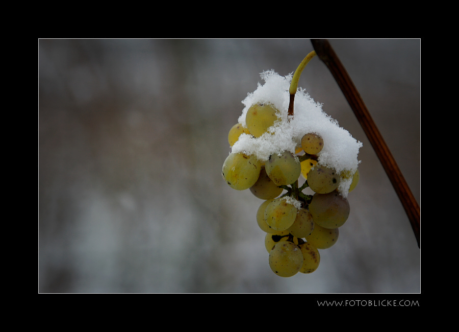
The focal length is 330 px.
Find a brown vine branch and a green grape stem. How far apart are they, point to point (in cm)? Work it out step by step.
Brown vine branch: pixel (370, 133), depth: about 10.5 cm
Green grape stem: pixel (297, 78), depth: about 11.5 cm
Gap across the image: about 2.9 cm
Depth gap = 11.5 - 10.5 = 1.0 cm
Distance = sqrt(gap across the image^2 + depth gap^2) = sqrt(2.9^2 + 1.0^2) = 3.1 cm
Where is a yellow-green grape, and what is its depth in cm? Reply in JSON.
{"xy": [329, 209], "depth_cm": 12.0}
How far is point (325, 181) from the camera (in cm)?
11.6
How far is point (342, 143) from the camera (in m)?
0.121
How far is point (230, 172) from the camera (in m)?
0.121
